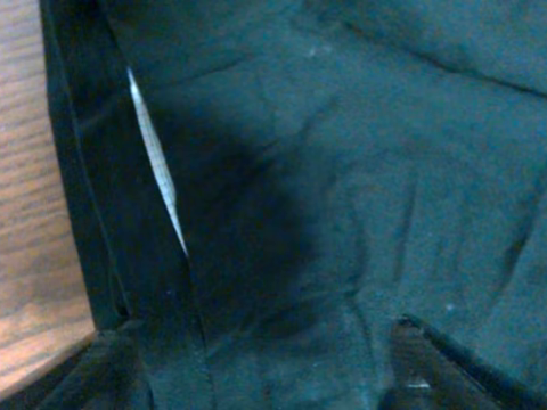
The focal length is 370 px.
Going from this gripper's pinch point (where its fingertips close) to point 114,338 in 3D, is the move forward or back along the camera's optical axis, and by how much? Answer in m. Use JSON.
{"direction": "back", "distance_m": 0.018}

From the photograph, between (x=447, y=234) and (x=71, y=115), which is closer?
(x=71, y=115)

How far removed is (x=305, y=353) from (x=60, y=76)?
0.146 m

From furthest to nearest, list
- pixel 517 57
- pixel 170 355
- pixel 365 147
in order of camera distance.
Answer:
1. pixel 517 57
2. pixel 365 147
3. pixel 170 355

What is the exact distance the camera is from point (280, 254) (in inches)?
5.76

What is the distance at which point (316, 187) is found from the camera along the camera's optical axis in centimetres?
15.3

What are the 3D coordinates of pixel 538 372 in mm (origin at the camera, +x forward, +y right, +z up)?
(159, 114, -72)

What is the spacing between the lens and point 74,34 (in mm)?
148

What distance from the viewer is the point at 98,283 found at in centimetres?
13.9

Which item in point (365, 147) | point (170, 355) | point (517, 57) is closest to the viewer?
point (170, 355)

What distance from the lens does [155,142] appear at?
144 mm

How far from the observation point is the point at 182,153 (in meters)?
0.145

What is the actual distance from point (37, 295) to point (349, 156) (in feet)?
0.446

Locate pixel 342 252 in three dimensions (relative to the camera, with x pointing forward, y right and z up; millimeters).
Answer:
(151, 28, -19)

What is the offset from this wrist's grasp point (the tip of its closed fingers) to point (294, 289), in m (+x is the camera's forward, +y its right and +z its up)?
(0.049, 0.011, 0.001)

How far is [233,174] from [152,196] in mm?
32

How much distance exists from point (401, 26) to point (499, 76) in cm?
5.4

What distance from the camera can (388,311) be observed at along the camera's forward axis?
5.88 inches

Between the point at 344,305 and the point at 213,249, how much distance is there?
5.6 cm

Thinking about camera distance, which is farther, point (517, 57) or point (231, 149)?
point (517, 57)

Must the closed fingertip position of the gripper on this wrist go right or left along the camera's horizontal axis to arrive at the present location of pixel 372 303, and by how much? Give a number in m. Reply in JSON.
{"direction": "right", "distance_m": 0.042}

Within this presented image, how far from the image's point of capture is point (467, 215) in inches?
6.55

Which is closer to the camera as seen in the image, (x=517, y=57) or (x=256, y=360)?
(x=256, y=360)

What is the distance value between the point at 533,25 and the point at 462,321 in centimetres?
15.2

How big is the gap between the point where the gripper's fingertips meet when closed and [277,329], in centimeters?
4.8

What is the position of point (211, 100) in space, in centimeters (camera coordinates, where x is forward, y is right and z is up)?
(15.0, -2.5, 4.2)

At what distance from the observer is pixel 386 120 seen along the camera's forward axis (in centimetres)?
16.1
